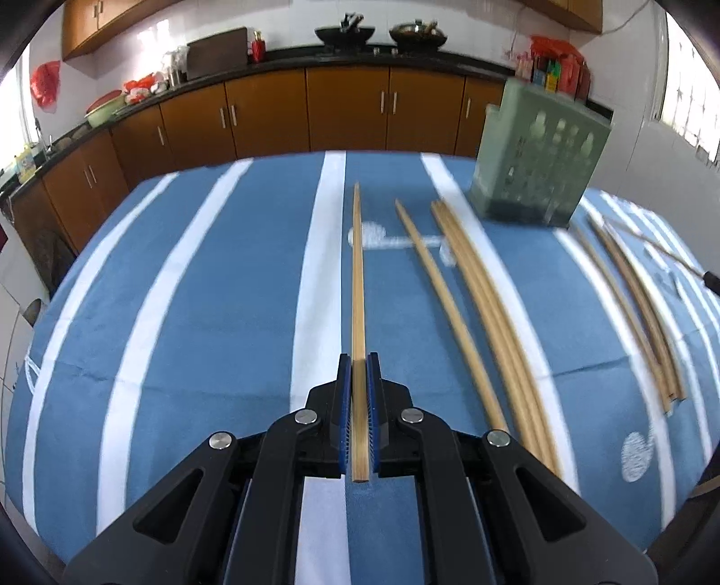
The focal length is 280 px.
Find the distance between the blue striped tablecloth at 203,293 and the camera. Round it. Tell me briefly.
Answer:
Depth: 18 centimeters.
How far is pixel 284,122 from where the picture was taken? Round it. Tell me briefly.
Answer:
I'd say 110 centimeters.
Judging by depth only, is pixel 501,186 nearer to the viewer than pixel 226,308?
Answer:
no
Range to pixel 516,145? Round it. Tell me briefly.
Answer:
Its depth is about 19 centimeters.
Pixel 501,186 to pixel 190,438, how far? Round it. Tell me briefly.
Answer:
Close to 31 centimeters.
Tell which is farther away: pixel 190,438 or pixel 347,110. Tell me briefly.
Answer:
Probably pixel 347,110.
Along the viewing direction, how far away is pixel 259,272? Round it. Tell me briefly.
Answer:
Its depth is about 20 centimeters.
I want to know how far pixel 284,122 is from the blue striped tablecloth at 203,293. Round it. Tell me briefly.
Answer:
Estimated: 124 centimeters.
